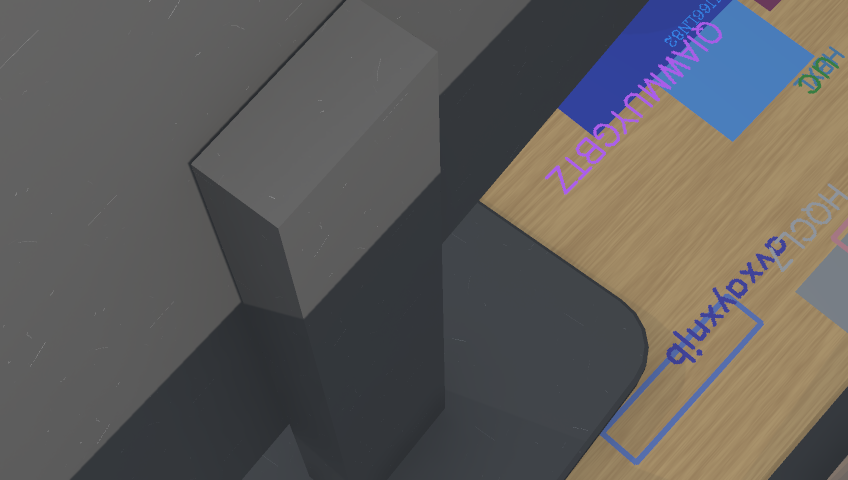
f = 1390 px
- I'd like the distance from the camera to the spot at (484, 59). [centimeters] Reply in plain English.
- The z-distance from the camera to the spot at (484, 59) is 42.9 cm.
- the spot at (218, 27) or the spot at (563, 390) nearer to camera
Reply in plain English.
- Of the spot at (218, 27) and the spot at (563, 390), the lower depth value goes to the spot at (218, 27).
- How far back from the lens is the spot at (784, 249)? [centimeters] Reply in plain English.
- The z-distance from the camera to the spot at (784, 249) is 59.4 cm.
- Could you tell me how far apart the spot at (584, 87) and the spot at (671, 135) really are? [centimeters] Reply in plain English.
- The real-world distance between the spot at (584, 87) and the spot at (671, 135) is approximately 4.5 cm.
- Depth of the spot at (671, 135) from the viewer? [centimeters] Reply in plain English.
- The depth at the spot at (671, 135) is 61.8 cm.
